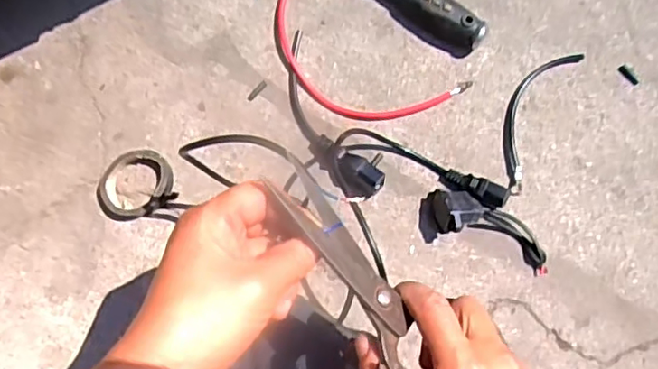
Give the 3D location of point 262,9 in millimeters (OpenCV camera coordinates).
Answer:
(-62, -162, 558)

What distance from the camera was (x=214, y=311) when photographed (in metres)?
0.281

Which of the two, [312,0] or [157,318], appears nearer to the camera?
[157,318]

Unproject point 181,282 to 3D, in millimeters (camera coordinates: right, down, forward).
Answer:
(-70, 47, 287)

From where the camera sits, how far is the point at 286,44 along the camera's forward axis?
550mm

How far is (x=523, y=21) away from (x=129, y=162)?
1.235 feet

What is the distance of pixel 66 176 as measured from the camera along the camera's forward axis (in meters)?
0.537

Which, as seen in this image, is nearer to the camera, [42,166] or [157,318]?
[157,318]

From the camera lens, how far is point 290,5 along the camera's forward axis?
1.820 ft

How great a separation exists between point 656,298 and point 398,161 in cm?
24.3

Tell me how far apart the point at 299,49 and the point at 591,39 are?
263 millimetres

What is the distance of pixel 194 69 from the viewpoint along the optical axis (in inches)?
21.70

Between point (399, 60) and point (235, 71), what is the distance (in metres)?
0.150

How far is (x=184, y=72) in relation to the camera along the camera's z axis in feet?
1.811

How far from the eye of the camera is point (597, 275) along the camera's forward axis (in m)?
0.505

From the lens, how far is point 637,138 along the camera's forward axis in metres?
0.524

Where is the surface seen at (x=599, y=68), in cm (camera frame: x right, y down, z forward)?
(24.1, -10.4, 53.6)

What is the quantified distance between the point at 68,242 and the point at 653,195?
510mm

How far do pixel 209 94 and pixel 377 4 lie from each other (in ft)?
0.571

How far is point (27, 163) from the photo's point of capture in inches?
21.33
